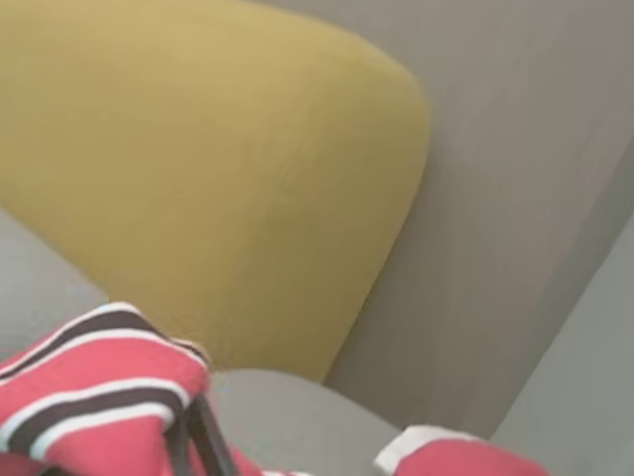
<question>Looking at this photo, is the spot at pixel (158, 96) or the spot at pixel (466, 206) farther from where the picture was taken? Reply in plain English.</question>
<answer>The spot at pixel (466, 206) is more distant.</answer>
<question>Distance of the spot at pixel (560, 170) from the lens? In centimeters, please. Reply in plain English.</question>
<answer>Roughly 80.5 centimetres from the viewpoint.</answer>
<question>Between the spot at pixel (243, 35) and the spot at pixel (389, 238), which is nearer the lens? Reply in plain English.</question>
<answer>It looks like the spot at pixel (243, 35) is nearer.</answer>
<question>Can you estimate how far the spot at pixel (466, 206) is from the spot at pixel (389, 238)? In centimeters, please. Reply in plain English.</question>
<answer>Approximately 9.3 centimetres.</answer>
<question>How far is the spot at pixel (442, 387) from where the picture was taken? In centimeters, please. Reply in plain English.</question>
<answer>84.5 centimetres, roughly.</answer>
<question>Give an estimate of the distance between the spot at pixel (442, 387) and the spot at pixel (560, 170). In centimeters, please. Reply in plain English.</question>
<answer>About 28.1 centimetres apart.</answer>
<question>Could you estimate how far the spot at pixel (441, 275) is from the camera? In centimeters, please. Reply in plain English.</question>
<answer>The camera is 85.4 centimetres from the spot at pixel (441, 275).</answer>
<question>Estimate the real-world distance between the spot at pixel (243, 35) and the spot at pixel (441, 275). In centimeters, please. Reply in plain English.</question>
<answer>37.6 centimetres or so.</answer>
